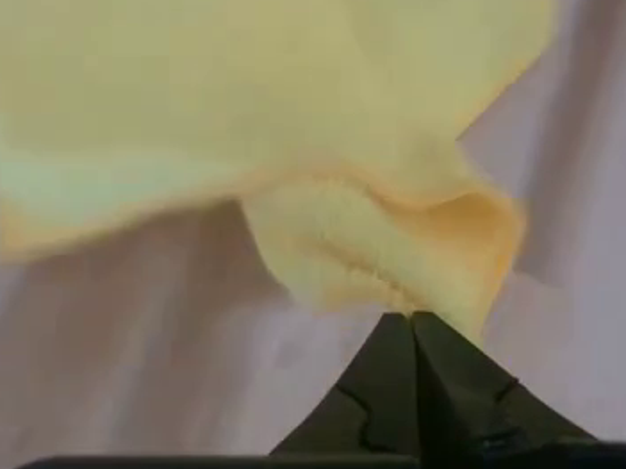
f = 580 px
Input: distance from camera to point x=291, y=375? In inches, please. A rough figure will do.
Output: Looks like 9 in.
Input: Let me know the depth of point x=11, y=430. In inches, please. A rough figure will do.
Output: About 7 in from the camera.
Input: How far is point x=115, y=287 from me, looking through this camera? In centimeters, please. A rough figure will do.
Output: Roughly 20 cm from the viewpoint.
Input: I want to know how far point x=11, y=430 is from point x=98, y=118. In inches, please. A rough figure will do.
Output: Just about 4 in.
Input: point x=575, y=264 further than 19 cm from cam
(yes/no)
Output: yes
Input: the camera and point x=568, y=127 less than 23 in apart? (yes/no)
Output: yes
